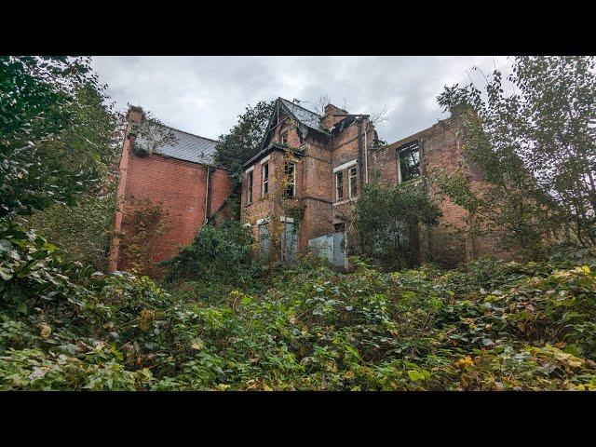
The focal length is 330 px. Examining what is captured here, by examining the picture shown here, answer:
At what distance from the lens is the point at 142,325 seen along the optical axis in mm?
3566

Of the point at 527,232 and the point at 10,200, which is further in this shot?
the point at 527,232

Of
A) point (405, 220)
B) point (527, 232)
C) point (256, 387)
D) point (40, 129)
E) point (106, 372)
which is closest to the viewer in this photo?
point (106, 372)

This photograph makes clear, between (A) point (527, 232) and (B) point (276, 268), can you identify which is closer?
(A) point (527, 232)

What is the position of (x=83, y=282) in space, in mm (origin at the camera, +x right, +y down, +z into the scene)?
(-2375, 654, 3678)

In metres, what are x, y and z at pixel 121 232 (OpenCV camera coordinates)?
(-6.69, 0.34, 12.61)

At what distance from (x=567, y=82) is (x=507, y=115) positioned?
1.04 metres

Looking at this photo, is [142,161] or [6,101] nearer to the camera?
[6,101]

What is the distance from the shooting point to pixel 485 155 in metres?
6.99

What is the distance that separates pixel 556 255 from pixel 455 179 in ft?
8.54

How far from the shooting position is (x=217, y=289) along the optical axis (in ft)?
34.6

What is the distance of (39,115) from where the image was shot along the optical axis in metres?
3.12

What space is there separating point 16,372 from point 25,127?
2.07 meters

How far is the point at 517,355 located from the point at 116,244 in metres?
13.3

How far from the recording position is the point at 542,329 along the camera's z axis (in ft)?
12.5

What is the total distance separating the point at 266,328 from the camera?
421 centimetres

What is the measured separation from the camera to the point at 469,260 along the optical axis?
9234mm

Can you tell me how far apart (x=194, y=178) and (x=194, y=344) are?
45.6 feet

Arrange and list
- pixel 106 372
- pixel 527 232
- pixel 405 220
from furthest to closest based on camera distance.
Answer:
1. pixel 405 220
2. pixel 527 232
3. pixel 106 372

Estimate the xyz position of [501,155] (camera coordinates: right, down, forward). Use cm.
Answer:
(416, -140, 680)

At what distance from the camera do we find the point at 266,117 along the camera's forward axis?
728 inches

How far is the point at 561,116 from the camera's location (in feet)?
19.2

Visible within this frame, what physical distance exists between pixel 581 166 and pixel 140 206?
14.2m
